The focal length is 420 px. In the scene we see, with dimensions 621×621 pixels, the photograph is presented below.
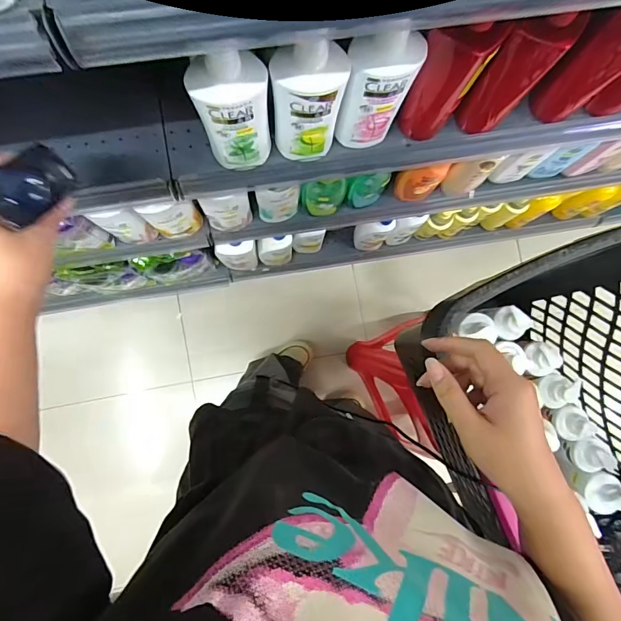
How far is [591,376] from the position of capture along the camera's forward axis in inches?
30.52

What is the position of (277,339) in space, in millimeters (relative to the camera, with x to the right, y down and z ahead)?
(-118, 102, 1473)

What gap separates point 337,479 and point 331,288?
112.1 centimetres

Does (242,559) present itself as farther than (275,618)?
Yes

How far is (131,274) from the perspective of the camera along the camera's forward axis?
1063 millimetres

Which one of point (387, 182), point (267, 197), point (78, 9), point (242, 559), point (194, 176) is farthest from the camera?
point (387, 182)

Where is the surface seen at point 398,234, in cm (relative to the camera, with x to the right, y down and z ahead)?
(24.9, -21.3, 117.5)

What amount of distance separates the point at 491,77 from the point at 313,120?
0.262 metres

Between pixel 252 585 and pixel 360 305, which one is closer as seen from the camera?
pixel 252 585

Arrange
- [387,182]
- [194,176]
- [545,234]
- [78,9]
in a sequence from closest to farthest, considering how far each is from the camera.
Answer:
[78,9] < [194,176] < [387,182] < [545,234]

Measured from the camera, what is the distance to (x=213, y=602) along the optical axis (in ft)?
0.671

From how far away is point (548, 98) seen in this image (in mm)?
618

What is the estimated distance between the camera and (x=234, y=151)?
560 millimetres

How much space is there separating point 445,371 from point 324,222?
73.1 cm

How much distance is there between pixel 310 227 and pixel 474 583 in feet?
2.806

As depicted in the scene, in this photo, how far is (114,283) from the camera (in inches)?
45.04

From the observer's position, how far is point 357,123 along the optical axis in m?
0.565

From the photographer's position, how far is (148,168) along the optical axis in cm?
61.5

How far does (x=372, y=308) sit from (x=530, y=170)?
0.649 meters

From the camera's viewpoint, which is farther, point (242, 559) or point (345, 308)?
point (345, 308)

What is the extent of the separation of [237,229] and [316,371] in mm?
665

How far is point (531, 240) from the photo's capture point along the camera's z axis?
1387 mm

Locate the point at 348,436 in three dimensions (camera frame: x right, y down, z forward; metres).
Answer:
(0.042, 0.139, 0.460)
